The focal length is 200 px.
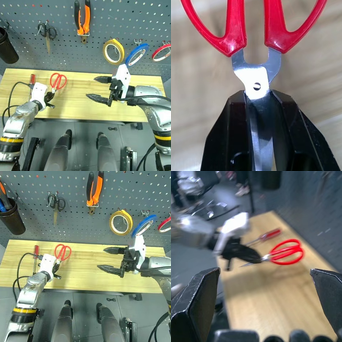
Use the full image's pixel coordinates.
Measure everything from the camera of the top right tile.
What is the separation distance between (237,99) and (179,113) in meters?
0.07

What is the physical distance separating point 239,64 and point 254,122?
0.098ft

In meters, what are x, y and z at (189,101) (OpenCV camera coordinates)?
(-0.051, 0.012, 0.147)

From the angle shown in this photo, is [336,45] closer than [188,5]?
No

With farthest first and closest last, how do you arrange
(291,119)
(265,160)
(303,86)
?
(303,86) → (265,160) → (291,119)

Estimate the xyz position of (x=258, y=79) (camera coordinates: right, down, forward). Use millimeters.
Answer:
(1, -3, 98)

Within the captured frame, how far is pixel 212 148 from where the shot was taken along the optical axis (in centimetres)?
6.5

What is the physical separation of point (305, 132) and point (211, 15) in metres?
0.15

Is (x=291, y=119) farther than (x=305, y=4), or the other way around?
(x=305, y=4)

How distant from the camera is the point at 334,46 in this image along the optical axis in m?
0.16

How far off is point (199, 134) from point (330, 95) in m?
0.10

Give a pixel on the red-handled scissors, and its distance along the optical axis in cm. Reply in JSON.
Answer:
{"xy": [236, 27], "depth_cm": 9.8}

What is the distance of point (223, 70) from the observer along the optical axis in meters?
0.16

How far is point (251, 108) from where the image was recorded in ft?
0.31

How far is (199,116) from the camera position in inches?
5.64

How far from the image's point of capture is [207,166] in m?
0.06

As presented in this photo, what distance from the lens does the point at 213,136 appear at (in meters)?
0.07

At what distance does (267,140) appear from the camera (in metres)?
0.09
